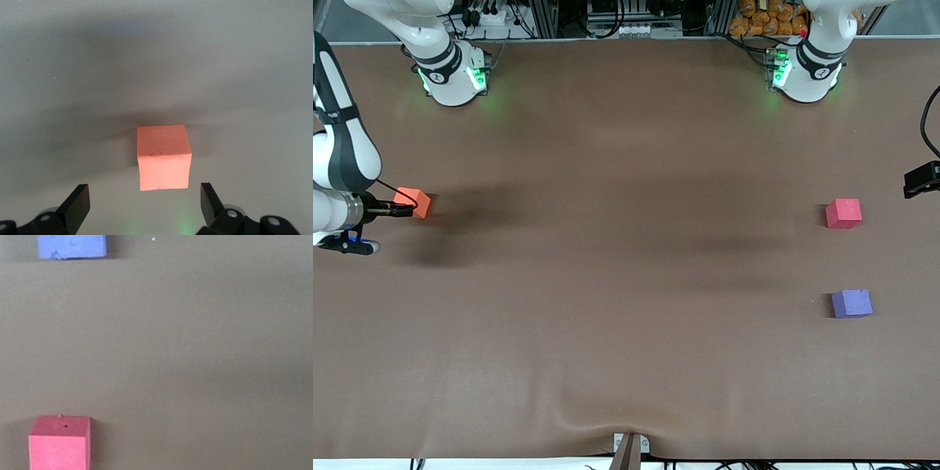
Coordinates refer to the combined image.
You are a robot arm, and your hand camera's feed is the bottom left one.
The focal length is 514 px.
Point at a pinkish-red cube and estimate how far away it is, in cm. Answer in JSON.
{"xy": [58, 453], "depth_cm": 53.7}
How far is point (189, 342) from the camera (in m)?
0.556
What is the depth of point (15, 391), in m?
0.581
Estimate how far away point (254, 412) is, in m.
0.576
